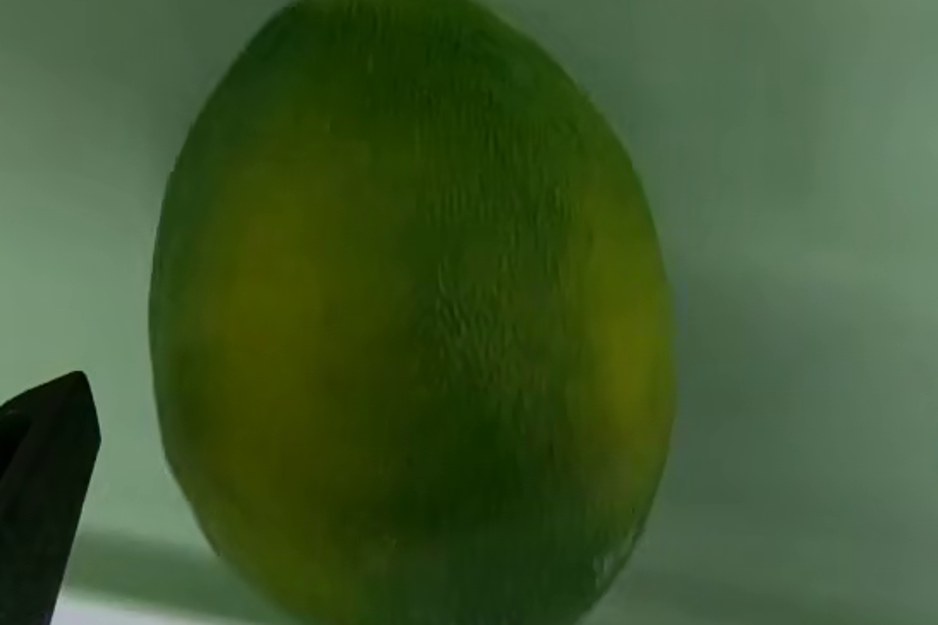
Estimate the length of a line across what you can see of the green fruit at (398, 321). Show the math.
True size ≈ 5.8 cm
Opposite edges: (150, 331), (668, 311)
Apparent size = √((668 - 150)² + (331 - 311)²) = 518 px
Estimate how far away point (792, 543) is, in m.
0.185
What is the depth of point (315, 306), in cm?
11.3
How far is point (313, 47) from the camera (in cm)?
11.5
